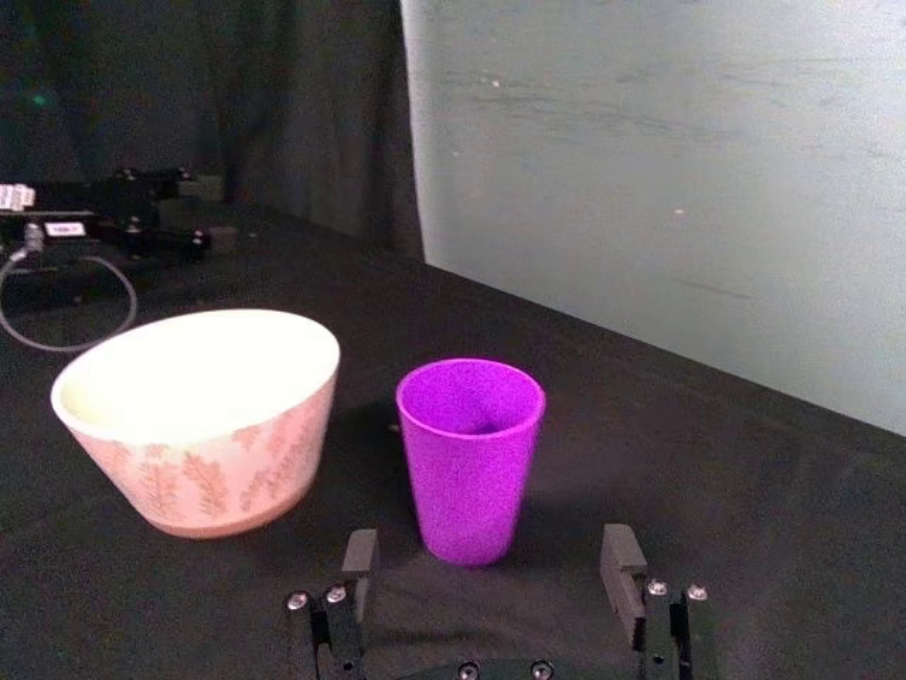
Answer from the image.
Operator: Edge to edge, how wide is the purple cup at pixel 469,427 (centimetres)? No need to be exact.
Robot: 5 cm
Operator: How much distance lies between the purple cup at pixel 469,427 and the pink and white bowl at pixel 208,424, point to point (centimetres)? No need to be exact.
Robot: 17 cm
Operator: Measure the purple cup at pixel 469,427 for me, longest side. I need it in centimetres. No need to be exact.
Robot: 10 cm
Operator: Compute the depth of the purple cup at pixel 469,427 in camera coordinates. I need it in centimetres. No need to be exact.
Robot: 29 cm
